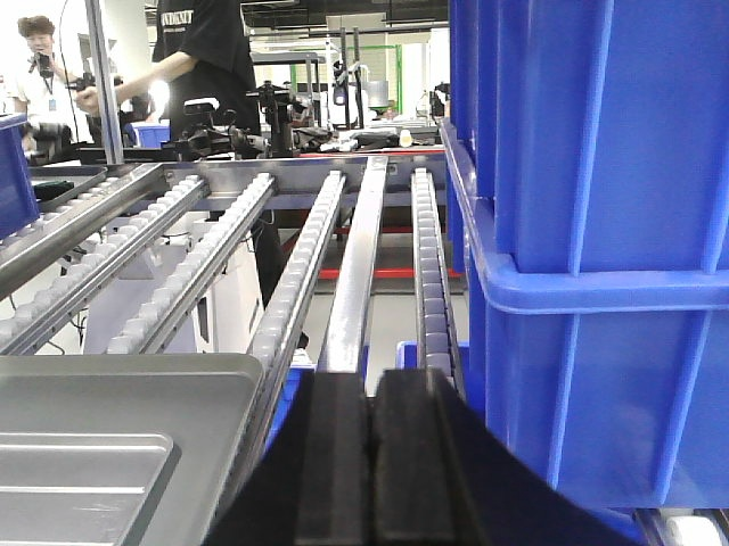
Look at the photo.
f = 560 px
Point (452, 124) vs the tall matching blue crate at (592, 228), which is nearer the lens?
tall matching blue crate at (592, 228)

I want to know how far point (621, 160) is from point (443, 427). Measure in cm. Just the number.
21.5

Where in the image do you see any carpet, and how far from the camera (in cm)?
Not found.

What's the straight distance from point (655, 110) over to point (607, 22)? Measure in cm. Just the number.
4.7

